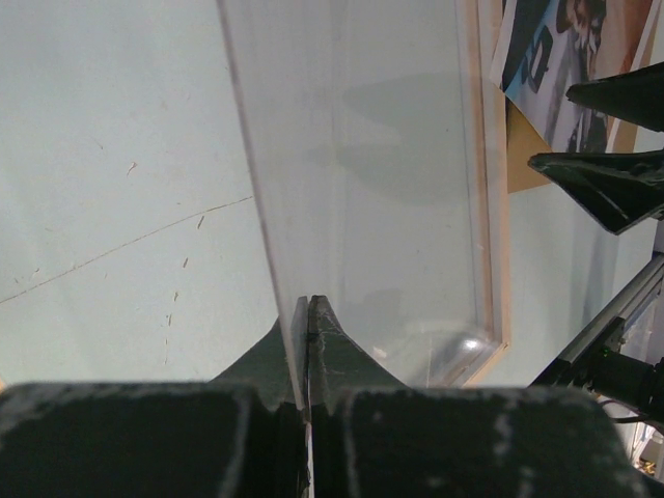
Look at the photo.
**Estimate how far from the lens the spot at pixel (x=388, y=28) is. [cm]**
24.5

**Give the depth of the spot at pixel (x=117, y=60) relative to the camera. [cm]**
15.9

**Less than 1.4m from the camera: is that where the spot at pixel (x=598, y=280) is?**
yes

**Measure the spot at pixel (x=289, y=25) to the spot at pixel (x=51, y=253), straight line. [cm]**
13.9

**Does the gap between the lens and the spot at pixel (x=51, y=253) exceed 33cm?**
no

